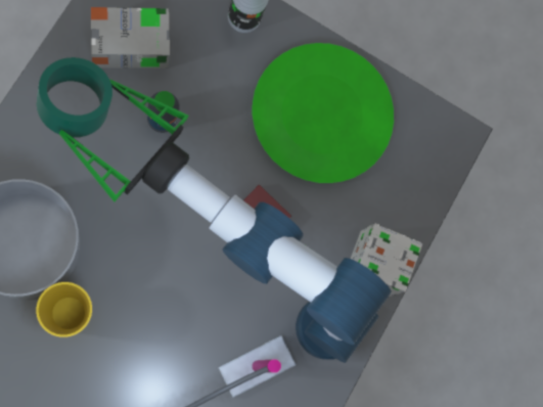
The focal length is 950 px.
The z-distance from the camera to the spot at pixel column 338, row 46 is 157cm.
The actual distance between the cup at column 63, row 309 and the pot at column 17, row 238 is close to 13cm.
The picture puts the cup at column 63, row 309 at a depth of 144cm.
